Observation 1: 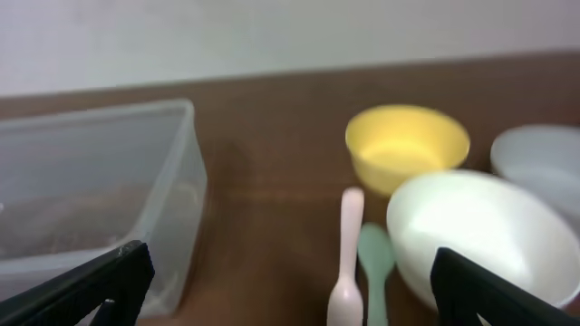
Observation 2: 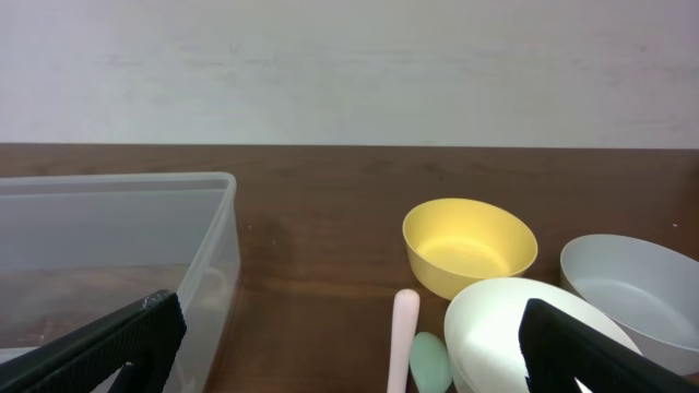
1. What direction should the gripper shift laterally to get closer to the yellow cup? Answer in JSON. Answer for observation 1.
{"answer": "right"}
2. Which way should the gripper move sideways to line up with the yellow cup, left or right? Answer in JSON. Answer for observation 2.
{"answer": "right"}
